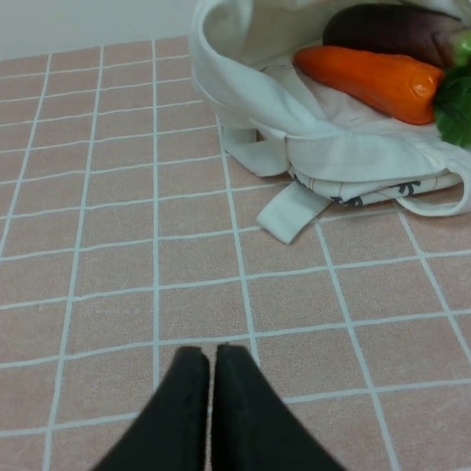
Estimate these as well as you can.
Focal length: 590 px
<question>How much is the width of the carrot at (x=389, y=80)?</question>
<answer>3.3 centimeters.</answer>
